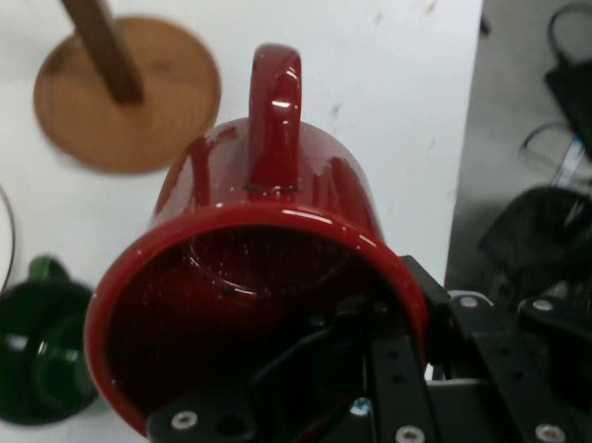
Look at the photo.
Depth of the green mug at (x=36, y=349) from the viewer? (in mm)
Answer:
About 406 millimetres
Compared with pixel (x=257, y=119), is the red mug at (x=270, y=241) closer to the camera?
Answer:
No
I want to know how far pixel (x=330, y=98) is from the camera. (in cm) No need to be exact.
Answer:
About 48 centimetres
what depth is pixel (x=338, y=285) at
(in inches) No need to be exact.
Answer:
About 9 inches
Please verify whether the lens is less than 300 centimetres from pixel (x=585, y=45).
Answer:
Yes
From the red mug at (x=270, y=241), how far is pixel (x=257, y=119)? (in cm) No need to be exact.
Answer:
About 9 centimetres
